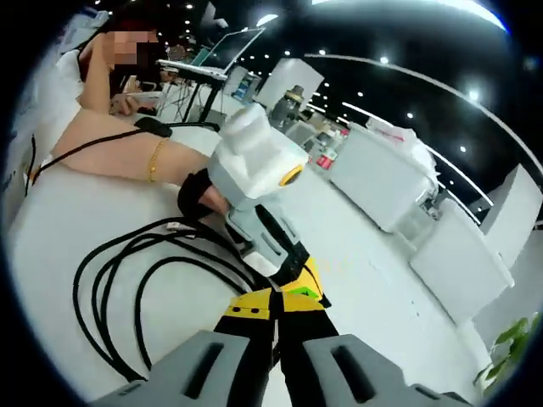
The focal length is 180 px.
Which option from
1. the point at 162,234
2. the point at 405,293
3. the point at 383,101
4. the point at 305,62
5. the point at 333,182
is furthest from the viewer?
the point at 305,62

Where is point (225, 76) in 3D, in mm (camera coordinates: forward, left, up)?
(477, 190, 433)

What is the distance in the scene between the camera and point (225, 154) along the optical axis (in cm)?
13.8

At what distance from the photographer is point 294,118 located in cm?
47.0

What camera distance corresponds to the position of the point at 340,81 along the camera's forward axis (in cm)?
376.1

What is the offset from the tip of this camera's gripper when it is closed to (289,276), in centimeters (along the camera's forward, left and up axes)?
(2.7, 0.3, -1.1)

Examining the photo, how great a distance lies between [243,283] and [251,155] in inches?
4.55

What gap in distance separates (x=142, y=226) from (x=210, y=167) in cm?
9.5

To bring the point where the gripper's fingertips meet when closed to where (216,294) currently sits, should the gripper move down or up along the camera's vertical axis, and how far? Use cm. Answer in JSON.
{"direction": "down", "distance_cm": 2.1}

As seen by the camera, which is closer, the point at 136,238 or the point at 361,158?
the point at 136,238

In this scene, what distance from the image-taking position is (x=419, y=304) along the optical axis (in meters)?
0.263

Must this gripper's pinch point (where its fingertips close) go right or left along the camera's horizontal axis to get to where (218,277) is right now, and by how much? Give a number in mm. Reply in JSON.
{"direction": "left", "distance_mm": 68}

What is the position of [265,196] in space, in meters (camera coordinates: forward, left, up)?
(0.170, 0.015, 0.007)

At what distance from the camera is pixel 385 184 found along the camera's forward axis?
0.535 metres

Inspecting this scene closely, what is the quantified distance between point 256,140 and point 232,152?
2.2 cm

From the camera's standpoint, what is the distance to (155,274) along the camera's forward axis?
11.2 cm

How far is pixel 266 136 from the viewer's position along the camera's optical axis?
0.432ft

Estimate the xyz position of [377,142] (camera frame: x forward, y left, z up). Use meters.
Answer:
(0.551, -0.344, 0.222)

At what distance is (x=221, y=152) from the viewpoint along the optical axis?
0.140 meters

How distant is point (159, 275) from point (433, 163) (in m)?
0.822

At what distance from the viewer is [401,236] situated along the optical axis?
687 mm

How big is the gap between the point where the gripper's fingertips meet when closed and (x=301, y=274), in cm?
3.7

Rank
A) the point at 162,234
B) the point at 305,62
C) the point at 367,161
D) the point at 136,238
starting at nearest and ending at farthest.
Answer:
the point at 136,238, the point at 162,234, the point at 367,161, the point at 305,62

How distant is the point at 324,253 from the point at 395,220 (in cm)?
41.2

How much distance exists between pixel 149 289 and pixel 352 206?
62.1 cm

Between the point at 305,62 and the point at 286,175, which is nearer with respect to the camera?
the point at 286,175

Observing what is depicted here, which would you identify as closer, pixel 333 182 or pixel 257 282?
pixel 257 282
